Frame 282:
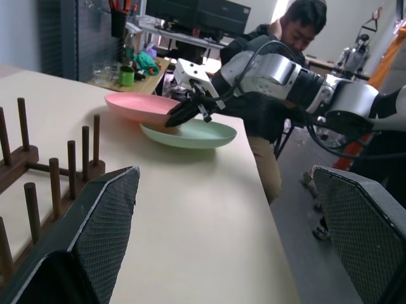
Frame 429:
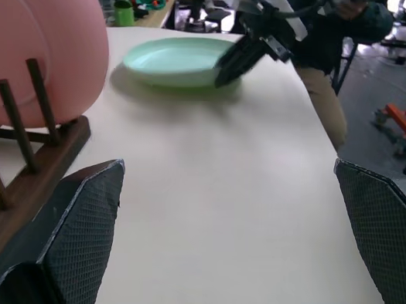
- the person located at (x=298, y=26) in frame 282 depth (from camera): 97.6 cm.
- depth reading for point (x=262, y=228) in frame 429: 23.7 cm.
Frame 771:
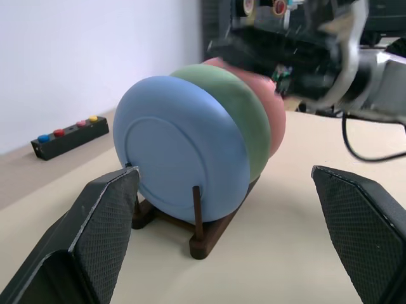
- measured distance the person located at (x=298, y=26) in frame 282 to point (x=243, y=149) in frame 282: 71.1 cm.
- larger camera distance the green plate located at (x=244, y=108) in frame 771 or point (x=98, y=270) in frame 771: The green plate located at (x=244, y=108) in frame 771.
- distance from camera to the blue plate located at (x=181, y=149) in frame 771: 25.4 cm.
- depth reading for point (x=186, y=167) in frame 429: 29.1 cm.
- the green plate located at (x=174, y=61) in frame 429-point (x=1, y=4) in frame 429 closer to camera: Point (x=1, y=4) in frame 429.
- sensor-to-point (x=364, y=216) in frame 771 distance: 7.0 cm.
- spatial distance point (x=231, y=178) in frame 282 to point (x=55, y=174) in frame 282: 28.1 cm.
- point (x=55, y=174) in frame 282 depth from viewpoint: 24.2 cm.
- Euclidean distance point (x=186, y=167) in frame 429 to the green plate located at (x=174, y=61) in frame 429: 26.6 cm.
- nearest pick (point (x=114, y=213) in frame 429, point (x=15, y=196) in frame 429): Point (x=114, y=213) in frame 429.
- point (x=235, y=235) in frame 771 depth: 32.4 cm.
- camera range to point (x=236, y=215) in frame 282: 36.5 cm.
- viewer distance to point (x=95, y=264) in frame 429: 7.6 cm.
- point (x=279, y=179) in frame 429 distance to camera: 28.6 cm.
